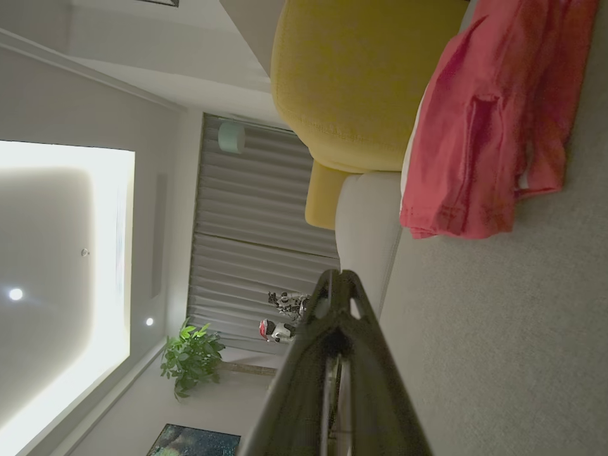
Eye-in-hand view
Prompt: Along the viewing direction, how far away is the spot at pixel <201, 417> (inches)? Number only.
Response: 122.5

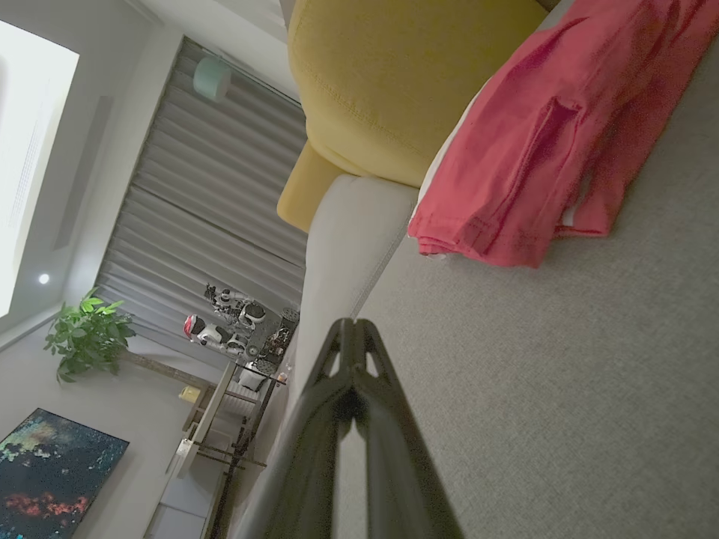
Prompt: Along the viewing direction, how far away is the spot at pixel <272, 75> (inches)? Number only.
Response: 111.6

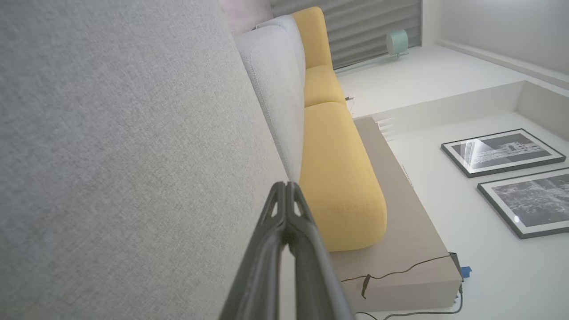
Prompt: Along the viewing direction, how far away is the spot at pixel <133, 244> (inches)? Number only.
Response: 6.1

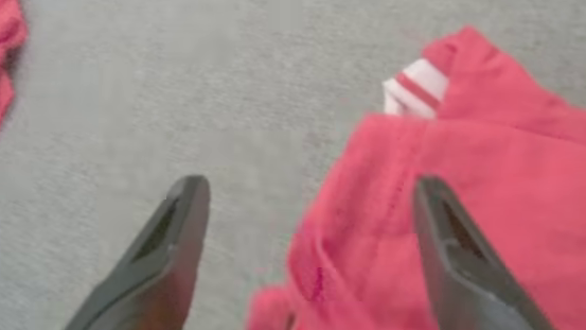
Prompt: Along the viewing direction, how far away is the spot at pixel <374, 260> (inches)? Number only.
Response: 5.6

